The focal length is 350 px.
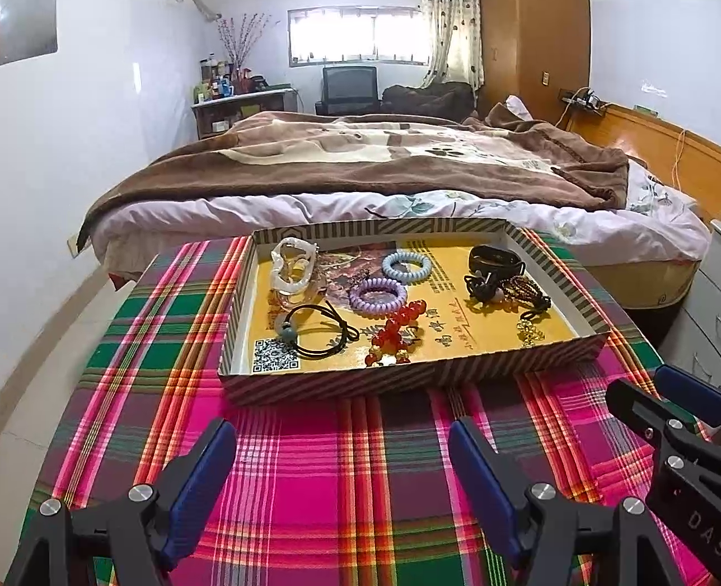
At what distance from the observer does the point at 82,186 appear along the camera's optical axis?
1.13m

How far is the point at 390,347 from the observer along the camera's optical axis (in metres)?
0.27

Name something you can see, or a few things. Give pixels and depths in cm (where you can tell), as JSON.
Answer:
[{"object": "grey-green bead", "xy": [289, 334], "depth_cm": 27.5}, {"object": "lilac coil hair tie", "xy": [378, 294]}, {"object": "pale blue coil tie", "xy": [407, 267]}]

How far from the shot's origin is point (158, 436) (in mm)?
201

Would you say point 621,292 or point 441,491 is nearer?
point 441,491

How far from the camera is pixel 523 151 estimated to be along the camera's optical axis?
1.37 m

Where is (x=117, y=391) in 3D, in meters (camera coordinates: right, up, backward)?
(-0.207, -0.079, -0.232)

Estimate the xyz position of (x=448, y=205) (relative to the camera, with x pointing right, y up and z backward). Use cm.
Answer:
(18.2, 18.4, -68.6)

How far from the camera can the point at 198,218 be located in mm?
673

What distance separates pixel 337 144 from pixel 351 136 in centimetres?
8.7

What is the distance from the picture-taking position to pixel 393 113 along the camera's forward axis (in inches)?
89.46

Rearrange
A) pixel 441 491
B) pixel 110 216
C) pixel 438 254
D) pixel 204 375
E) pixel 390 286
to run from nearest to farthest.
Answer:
pixel 441 491, pixel 204 375, pixel 390 286, pixel 438 254, pixel 110 216

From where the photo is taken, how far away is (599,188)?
0.86m

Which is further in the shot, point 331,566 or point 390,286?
point 390,286

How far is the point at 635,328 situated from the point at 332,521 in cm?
36.9

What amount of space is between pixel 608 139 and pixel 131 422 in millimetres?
2226

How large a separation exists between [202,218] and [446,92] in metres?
2.30

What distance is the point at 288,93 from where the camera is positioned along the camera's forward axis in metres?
2.29
